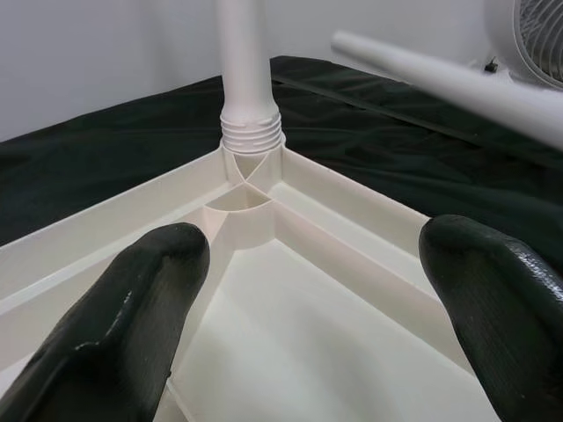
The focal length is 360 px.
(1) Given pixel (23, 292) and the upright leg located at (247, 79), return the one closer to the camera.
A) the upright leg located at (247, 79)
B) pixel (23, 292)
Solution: B) pixel (23, 292)
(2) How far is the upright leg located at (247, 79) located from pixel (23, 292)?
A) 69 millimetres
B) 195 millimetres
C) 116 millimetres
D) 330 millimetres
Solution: B) 195 millimetres
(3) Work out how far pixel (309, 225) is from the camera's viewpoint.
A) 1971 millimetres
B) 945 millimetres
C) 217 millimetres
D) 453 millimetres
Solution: C) 217 millimetres
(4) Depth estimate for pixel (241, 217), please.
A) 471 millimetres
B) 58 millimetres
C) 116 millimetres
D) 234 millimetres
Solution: D) 234 millimetres
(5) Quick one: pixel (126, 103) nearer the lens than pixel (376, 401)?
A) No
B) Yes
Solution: A) No
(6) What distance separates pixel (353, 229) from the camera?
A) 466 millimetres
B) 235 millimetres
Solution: B) 235 millimetres
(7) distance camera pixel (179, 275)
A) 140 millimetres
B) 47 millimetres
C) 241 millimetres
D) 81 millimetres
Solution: D) 81 millimetres
